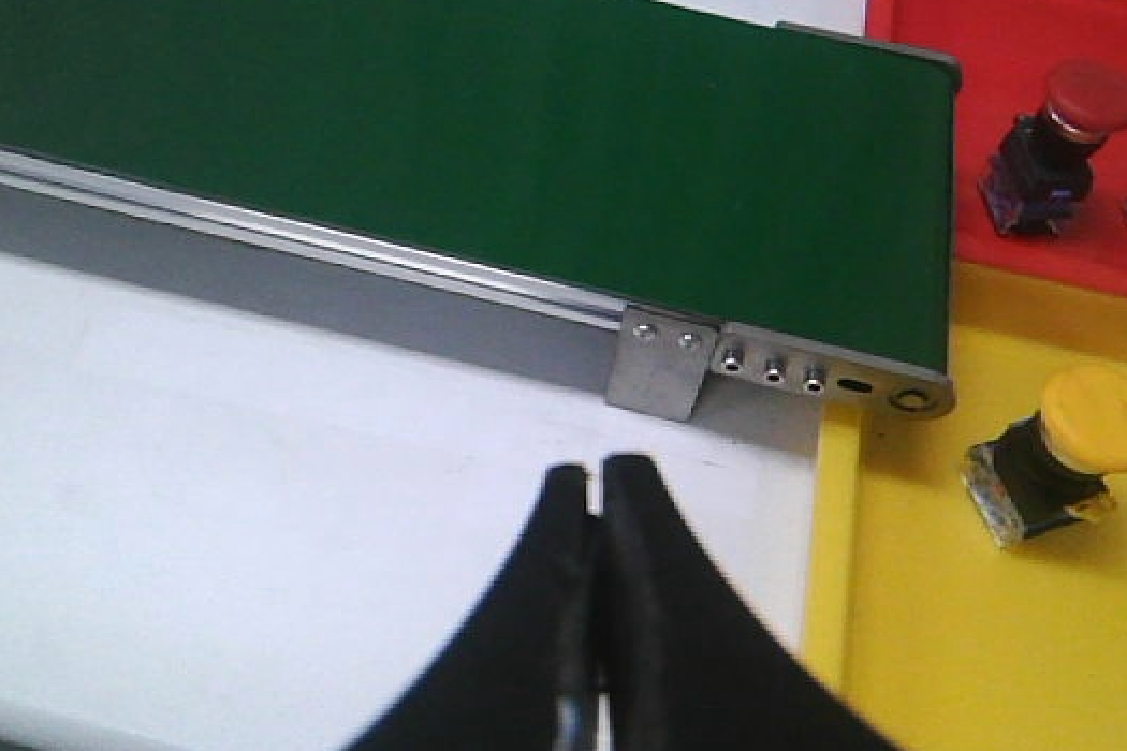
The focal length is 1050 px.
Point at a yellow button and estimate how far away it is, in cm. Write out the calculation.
Pixel: (1098, 417)
Endpoints: (1099, 365), (1099, 473)
Size in pixels = 473 - 365 = 108 px
Physical size ~ 3.6 cm
Distance = focal length * physical size / size in pixels = 1050 * 3.6 / 108 = 35.0 cm
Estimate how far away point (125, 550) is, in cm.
35.9
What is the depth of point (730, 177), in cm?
39.0
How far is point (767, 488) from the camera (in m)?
0.40
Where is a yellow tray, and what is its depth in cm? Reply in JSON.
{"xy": [1050, 664], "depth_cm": 36.4}
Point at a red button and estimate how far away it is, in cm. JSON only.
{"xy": [1093, 95], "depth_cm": 42.0}
